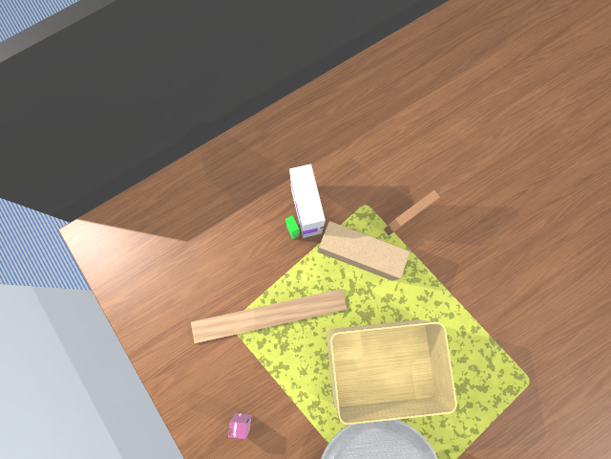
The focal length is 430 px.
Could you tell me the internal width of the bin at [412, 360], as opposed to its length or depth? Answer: 11.8 cm
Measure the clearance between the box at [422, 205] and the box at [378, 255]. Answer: 2.4 cm
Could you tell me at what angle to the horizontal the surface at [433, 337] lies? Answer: 90 deg
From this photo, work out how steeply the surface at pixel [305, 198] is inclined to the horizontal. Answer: 0 deg
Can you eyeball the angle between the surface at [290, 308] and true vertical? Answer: 90 deg
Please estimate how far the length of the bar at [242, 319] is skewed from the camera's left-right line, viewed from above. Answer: 12 deg
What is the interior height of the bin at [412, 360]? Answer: 9.3 cm
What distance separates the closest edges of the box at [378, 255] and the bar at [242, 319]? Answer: 4.2 cm
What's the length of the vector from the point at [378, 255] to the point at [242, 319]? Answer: 24.0 cm
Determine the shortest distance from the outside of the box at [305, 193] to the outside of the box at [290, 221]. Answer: 0.5 cm
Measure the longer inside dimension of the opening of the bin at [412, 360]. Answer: 15.9 cm
